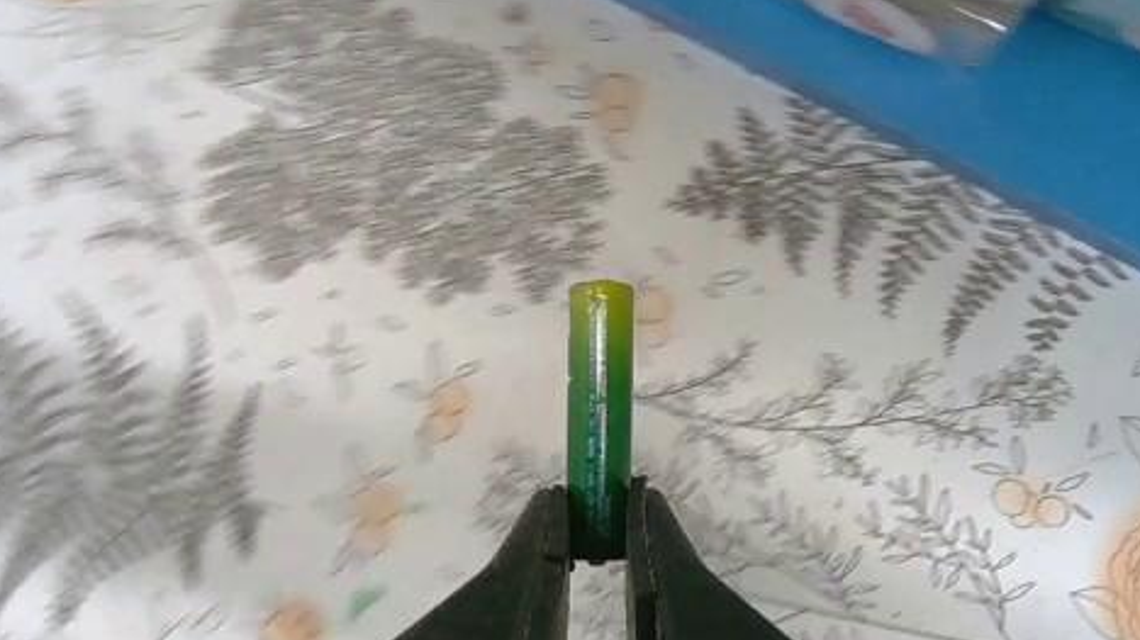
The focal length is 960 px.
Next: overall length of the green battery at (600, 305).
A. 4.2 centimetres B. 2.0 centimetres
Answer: A
